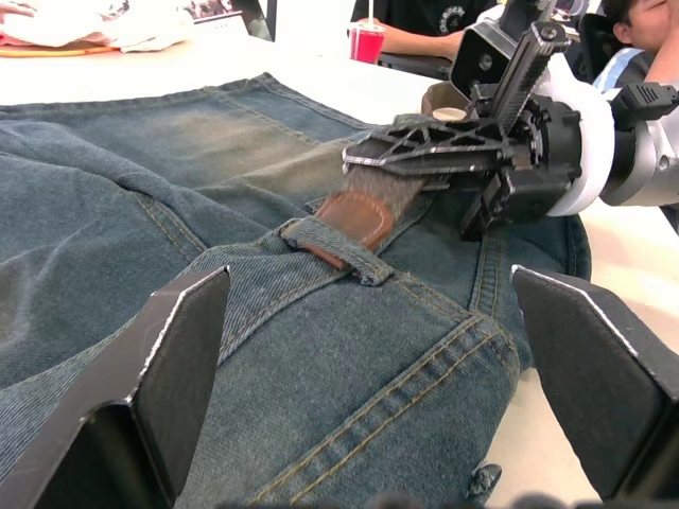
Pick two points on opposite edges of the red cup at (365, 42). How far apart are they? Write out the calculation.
Actual size ≈ 7.5 cm
Edges: (350, 40), (381, 45)
Size in the image = √((381 - 350)² + (45 - 40)²) = 31 px
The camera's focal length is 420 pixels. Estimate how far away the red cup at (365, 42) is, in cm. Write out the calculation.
Distance = focal length · actual size / size in the image = 420 · 7.5 / 31 = 101.6 cm
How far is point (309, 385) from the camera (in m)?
0.146
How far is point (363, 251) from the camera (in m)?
0.187
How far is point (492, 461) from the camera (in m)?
0.152
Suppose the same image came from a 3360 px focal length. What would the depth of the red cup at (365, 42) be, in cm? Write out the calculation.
Distance = focal length · actual size / size in the image = 3360 · 7.5 / 31 = 812.9 cm
